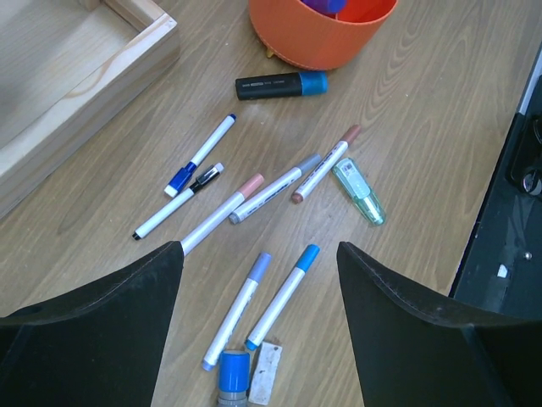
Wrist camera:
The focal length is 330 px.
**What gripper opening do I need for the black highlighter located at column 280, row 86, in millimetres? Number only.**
25

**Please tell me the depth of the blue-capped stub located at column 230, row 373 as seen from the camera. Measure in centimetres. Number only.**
29.5

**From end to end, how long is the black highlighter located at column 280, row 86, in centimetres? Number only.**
10.8

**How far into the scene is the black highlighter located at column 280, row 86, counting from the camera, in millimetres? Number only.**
372

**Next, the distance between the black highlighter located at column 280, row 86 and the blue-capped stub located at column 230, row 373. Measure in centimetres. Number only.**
29.8

